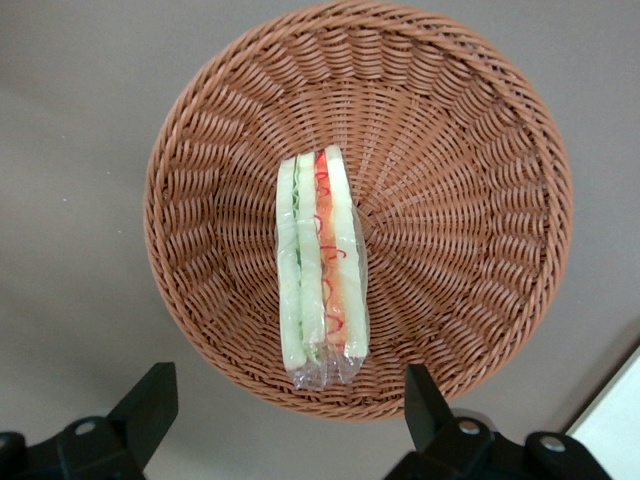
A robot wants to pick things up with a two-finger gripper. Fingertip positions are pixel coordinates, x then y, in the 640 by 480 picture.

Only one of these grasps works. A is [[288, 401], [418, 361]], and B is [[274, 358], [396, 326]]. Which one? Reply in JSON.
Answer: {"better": "B", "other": "slips"}

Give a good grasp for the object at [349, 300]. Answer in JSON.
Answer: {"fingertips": [[270, 305], [373, 274]]}

